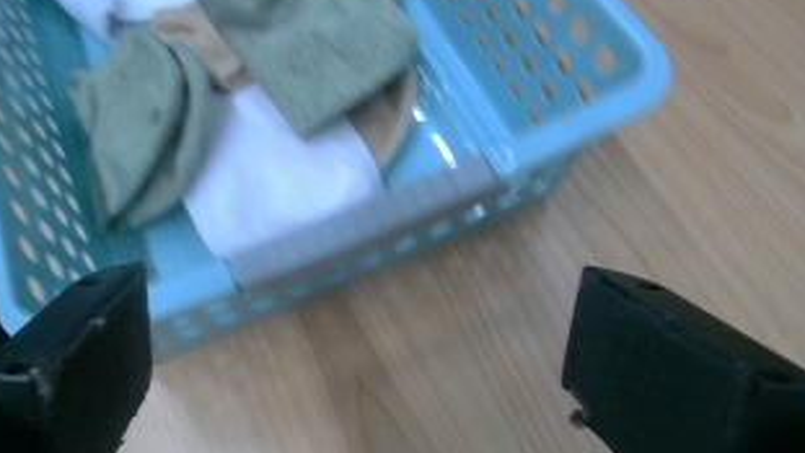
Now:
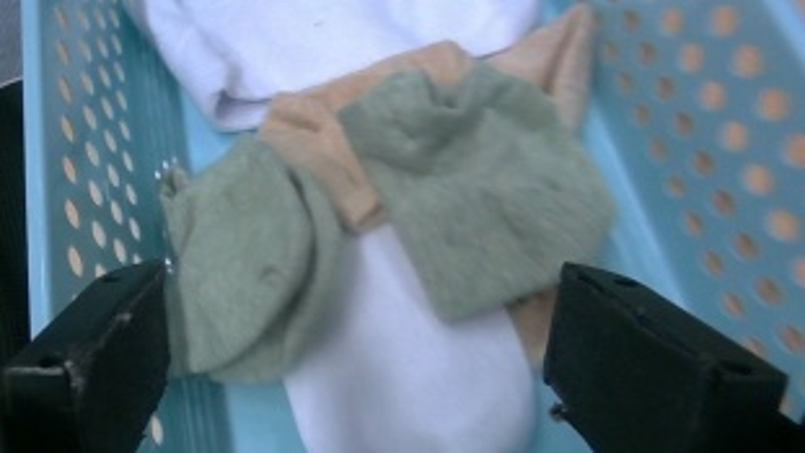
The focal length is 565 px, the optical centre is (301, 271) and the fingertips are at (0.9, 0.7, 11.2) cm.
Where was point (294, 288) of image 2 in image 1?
[174, 118]
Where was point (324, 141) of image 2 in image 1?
[198, 38]
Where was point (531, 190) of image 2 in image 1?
[350, 26]
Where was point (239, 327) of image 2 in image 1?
[139, 159]
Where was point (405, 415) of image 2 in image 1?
[284, 210]
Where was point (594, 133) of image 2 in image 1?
[411, 2]
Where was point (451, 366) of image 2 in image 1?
[314, 169]
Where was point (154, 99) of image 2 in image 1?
[59, 42]
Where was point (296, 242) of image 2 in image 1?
[170, 84]
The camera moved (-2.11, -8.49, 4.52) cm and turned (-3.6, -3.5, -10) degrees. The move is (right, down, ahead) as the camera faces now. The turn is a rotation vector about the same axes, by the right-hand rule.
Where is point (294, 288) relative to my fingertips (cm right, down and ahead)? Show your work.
Same point in image 1: (174, 118)
Lens distortion: small
Corrected for the turn = (174, 118) rotated by (3.6, 3.5, 10) degrees = (239, 64)
Parallax in y = 64 - 288 = -224 px
Pixels from centre = 64 - 271 = -207 px
Depth = (focal length * move down - pixels from centre * move ahead) / parallax = (565 * (-8.49) - (-207) * 4.52) / (-224) = (-4796.85 - (-935.64)) / (-224) = -3861.21 / (-224) = 17.2 cm
Right of the camera = (x - centre x) * depth / focal length = (294 - 301) * 17.2 / 565 = -0.2 cm
Down from the camera = (y - centre y) * depth / focal length = (288 - 271) * 17.2 / 565 = 0.5 cm
Offset = (right, down, depth) - fingertips = (-0.2, 0.5, 17.2) - (0.9, 0.7, 11.2) = (-1.1, -0.2, 6.0) cm
Is that point where the fingertips would close? no
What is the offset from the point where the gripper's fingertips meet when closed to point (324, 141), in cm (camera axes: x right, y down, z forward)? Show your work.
Same point in image 1: (198, 38)
Lens distortion: small
Corrected for the turn = (198, 38) rotated by (3.6, 3.5, 10) degrees = (277, -15)
Parallax in y = -15 - 141 = -156 px
Pixels from centre = -15 - 271 = -286 px
Depth = (focal length * move down - pixels from centre * move ahead) / parallax = (565 * (-8.49) - (-286) * 4.52) / (-156) = (-4796.85 - (-1292.72)) / (-156) = -3504.13 / (-156) = 22.5 cm
Right of the camera = (x - centre x) * depth / focal length = (324 - 301) * 22.5 / 565 = 0.9 cm
Down from the camera = (y - centre y) * depth / focal length = (141 - 271) * 22.5 / 565 = -5.2 cm
Offset = (right, down, depth) - fingertips = (0.9, -5.2, 22.5) - (0.9, 0.7, 11.2) = (0.0, -5.9, 11.3) cm
Is that point where the fingertips would close? no
